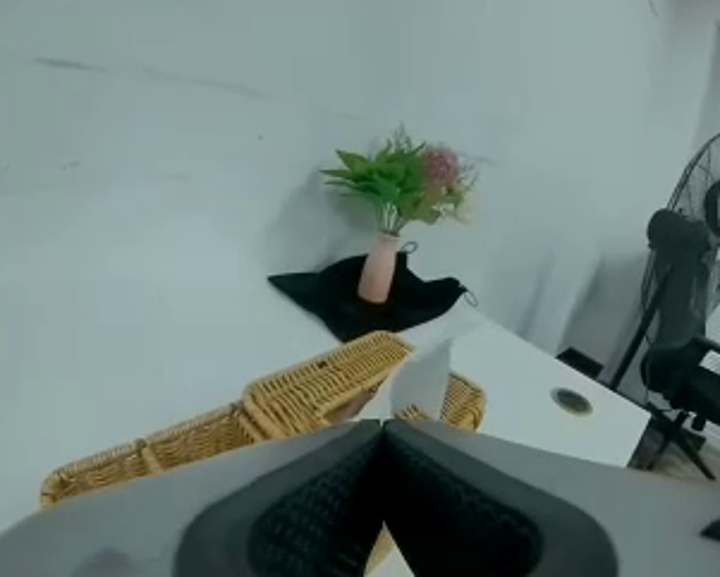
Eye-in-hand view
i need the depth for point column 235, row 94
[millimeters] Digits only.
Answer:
465
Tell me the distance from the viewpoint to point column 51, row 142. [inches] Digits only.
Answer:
13.9
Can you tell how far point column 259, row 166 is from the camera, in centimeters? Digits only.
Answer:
54.1
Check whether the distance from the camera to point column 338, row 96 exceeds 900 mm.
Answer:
No.
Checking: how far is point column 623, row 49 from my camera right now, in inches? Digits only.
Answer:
45.1
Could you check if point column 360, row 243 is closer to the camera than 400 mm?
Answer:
No.
